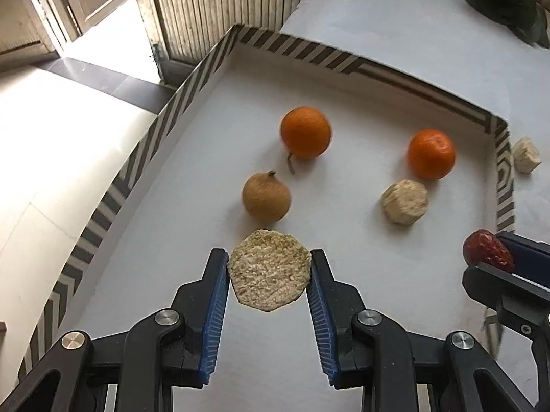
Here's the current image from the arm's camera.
Quick one: depth of the brown fruit @ (265, 198)? I need it in cm. Roughly is fine.
~16cm
